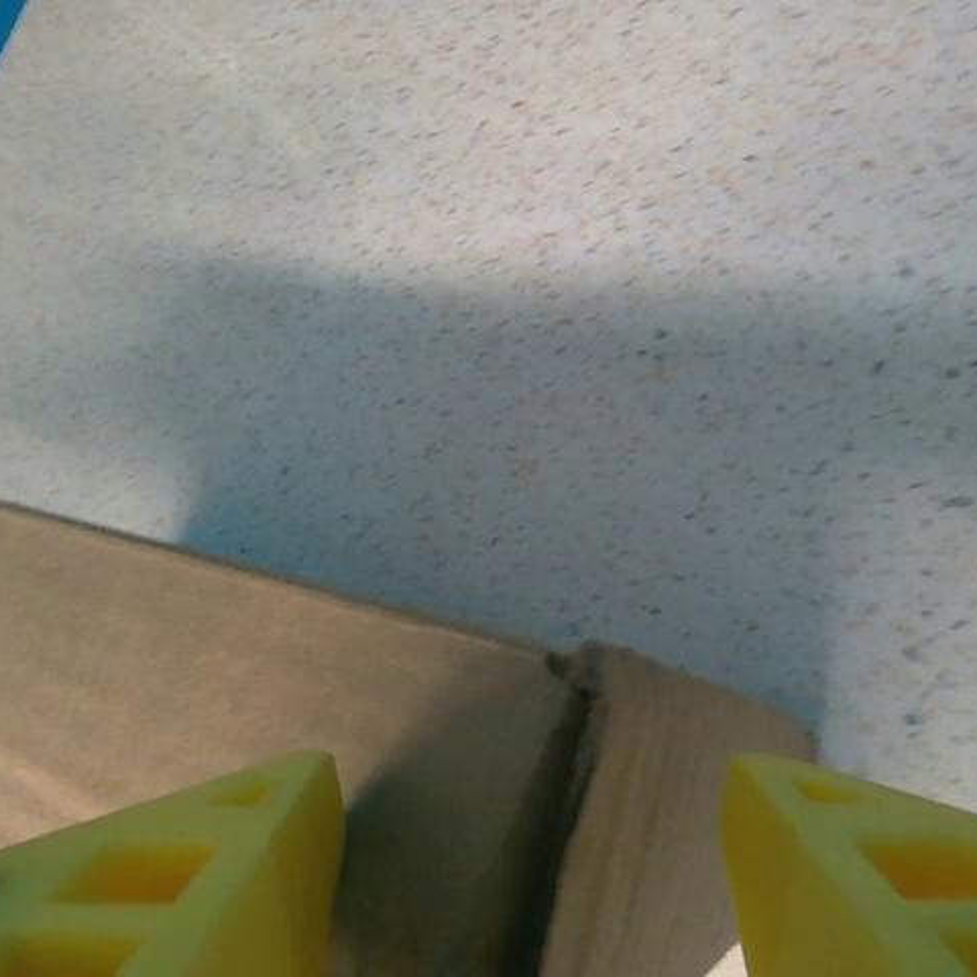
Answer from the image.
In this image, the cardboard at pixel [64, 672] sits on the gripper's left.
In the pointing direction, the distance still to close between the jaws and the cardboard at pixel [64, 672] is 3.8cm.
